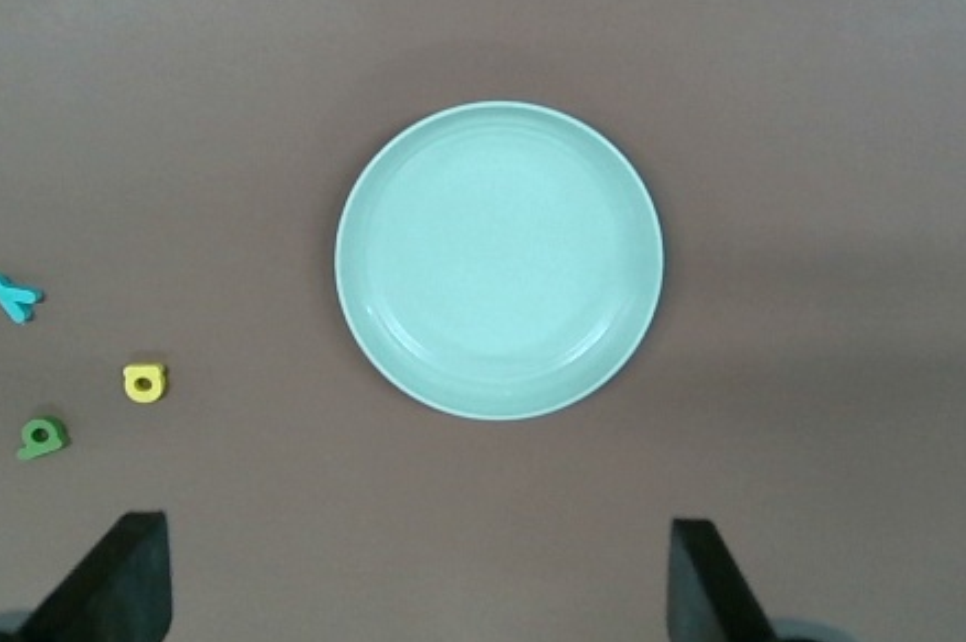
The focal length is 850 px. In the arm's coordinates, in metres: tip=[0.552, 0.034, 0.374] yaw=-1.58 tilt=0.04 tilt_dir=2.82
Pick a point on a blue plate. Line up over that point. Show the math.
Blue plate: pixel (500, 240)
Going straight down, the gripper lands at: (467, 230)
Offset right in the image ≈ 0.020 m
Offset up in the image ≈ -0.007 m
Image right, in the arm's axes = (cos(yaw), sin(yaw)) = (cos(-1.58), sin(-1.58)) = (-0.009, -1.000)
Image up, in the arm's axes = (-sin(yaw), cos(yaw)) = (1.000, -0.009)
Move = offset right × image right + offset up × image up = 0.020 × (-0.009, -1.000) + (-0.007) × (1.000, -0.009) = (-0.007, -0.020) m
New position = tip + move = (0.552, 0.034) + (-0.007, -0.020) = (0.545, 0.014) m
Distance to move = √((-0.007)² + (-0.020)²) = 0.021 m
Lined up already (within 0.02 m)? 0.021 ≥ 0.02, so no
